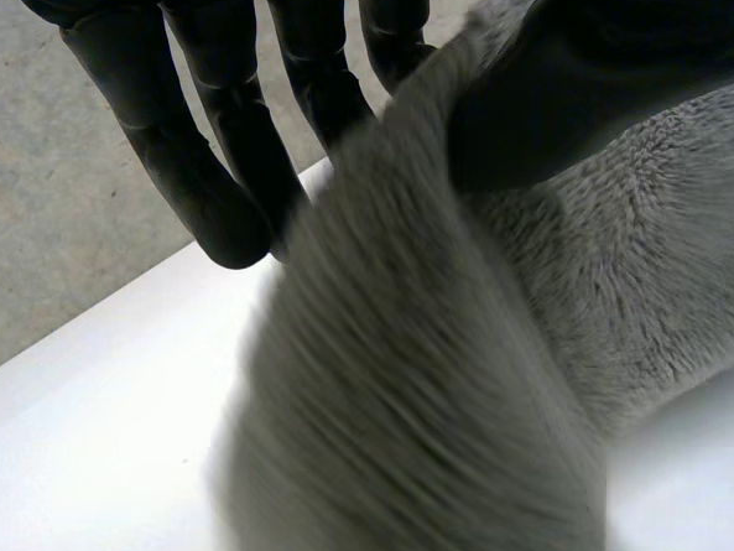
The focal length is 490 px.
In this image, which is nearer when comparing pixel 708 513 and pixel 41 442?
pixel 708 513

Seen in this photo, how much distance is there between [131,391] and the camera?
0.394 m

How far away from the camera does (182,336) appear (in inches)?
17.07

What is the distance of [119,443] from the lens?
0.345m

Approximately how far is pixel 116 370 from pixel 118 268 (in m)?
0.210

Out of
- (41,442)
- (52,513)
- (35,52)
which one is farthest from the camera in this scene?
(35,52)

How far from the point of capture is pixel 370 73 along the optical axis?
26.33 inches

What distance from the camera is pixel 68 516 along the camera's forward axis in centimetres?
30.6

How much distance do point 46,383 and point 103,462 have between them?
193 millimetres

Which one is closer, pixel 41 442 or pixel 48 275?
pixel 41 442

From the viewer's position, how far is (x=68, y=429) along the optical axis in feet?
1.276

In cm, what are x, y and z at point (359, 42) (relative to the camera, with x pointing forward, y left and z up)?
(64.8, 1.0, 31.3)

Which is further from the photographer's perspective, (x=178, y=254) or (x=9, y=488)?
(x=178, y=254)

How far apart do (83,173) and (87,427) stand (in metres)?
0.310

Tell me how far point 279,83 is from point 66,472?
0.484 metres

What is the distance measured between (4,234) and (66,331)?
4.95 inches

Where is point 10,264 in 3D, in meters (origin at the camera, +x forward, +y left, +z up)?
(0.548, 0.404, 0.013)

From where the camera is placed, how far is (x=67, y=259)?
0.571m

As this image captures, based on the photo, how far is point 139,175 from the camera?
57.7 centimetres

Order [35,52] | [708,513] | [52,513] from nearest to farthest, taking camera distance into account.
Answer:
[708,513] < [52,513] < [35,52]

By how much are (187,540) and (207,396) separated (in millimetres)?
105

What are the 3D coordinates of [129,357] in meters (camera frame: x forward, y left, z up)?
(0.445, 0.218, -0.075)

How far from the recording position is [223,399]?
337 mm
